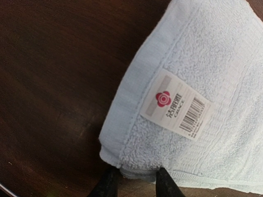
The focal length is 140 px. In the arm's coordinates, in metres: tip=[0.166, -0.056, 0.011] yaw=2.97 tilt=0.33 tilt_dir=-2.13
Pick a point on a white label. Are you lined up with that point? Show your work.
White label: pixel (176, 106)
Going straight down, the gripper lands at: (136, 174)
Gap right in the picture ≈ 0.024 m
Gap up in the picture ≈ 0.052 m
Picture right, in the arm's axes = (cos(yaw), sin(yaw)) = (cos(2.97), sin(2.97)) = (-0.985, 0.171)
Picture up, in the arm's axes = (-sin(yaw), cos(yaw)) = (-0.171, -0.985)
Move = gap right × picture right + gap up × picture up = 0.024 × (-0.985, 0.171) + 0.052 × (-0.171, -0.985) = (-0.033, -0.047) m
Target = tip + move = (0.166, -0.056) + (-0.033, -0.047) = (0.133, -0.103) m
Distance to move = √((-0.033)² + (-0.047)²) = 0.057 m
Lined up (within 0.02 m)? 0.057 ≥ 0.02, so no
